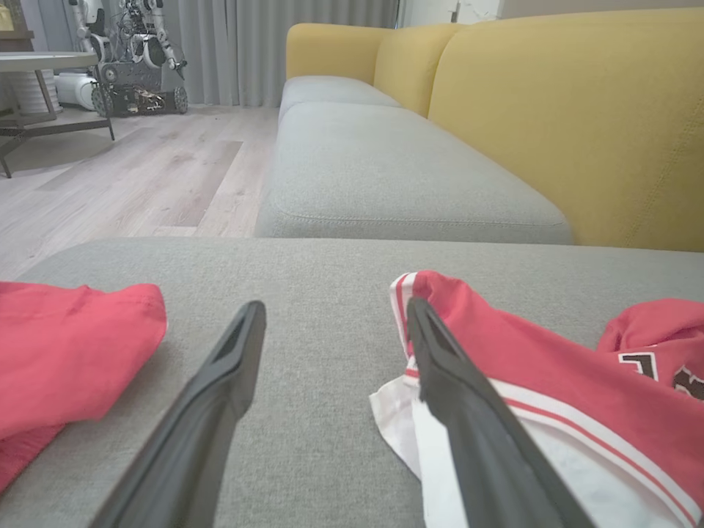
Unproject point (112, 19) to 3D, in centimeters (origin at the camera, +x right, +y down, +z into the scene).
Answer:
(-186.3, -191.5, 269.4)

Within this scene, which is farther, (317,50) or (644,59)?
(317,50)

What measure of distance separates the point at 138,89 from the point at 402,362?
3.24 m

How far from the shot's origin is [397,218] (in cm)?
58.4

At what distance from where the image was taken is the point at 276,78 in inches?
130.82

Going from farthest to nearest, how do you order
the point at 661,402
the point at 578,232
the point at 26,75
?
the point at 26,75, the point at 578,232, the point at 661,402

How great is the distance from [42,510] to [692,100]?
2.655 feet

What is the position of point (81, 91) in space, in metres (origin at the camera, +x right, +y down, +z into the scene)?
(-2.036, -1.310, 2.592)

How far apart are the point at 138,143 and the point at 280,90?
1.72 m

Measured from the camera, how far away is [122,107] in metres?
2.61

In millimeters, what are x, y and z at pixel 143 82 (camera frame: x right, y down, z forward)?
(-1602, -1400, 2694)

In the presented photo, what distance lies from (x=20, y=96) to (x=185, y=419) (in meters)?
3.49

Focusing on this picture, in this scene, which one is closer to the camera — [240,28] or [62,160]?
[62,160]

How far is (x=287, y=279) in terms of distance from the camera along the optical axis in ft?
1.08

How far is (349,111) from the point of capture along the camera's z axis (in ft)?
4.05

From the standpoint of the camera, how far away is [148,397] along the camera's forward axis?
8.21 inches

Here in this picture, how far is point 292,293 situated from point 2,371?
19.4cm

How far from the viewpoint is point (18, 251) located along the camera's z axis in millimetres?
983

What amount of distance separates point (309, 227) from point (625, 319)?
408 mm

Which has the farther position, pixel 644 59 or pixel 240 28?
pixel 240 28

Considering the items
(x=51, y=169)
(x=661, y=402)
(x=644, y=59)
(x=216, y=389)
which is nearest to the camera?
(x=216, y=389)

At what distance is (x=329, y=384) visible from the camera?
0.23 m

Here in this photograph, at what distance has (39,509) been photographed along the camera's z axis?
0.15 meters
